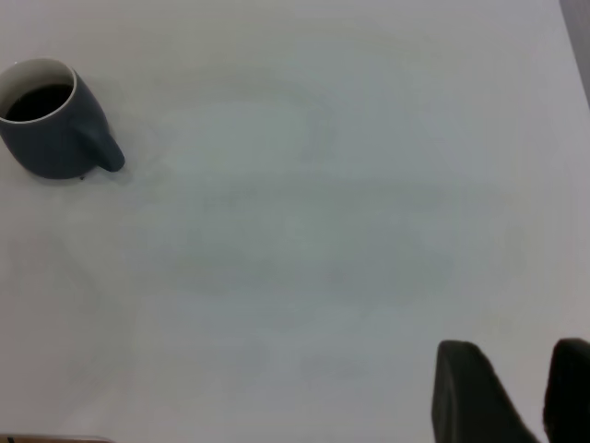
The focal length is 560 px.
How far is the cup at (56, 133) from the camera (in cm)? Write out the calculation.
Physical size ≈ 11.2 cm
Opposite edges: (23, 62), (76, 176)
Size in the image = √((76 - 23)² + (176 - 62)²) = 126 px
Distance from the camera = focal length · physical size / size in the image = 560 · 11.2 / 126 = 49.8 cm
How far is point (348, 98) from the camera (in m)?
0.591
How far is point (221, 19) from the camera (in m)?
0.642
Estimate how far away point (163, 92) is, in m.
0.591
